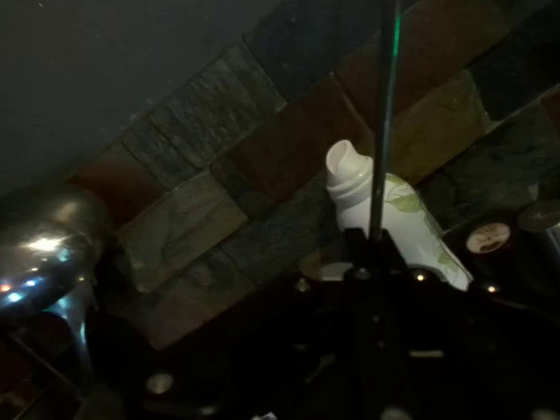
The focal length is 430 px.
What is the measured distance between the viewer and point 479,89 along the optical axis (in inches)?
10.57

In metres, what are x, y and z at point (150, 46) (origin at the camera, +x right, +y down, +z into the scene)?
(-0.079, -0.100, 0.263)

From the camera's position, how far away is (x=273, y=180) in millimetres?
285

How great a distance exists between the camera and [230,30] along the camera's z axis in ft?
0.842

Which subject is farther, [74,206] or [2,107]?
[2,107]

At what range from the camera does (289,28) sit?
25.3cm

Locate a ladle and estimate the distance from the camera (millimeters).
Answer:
(35, 245), 234 millimeters

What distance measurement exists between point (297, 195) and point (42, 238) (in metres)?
0.154

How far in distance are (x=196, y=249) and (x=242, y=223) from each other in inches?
1.56

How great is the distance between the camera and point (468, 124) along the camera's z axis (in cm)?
27.6

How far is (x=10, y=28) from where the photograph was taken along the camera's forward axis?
10.27 inches

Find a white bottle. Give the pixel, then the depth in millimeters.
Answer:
[406, 233], 246 millimeters

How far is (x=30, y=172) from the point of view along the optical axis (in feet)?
0.962

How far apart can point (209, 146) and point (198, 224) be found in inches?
2.22

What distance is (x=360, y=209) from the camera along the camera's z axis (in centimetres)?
24.5

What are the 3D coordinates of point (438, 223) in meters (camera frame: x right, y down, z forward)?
(0.114, 0.009, 0.305)

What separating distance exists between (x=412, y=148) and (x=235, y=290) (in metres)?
0.163

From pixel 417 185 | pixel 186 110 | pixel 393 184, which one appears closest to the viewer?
pixel 393 184

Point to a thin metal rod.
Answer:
(387,87)

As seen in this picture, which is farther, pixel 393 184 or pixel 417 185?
pixel 417 185
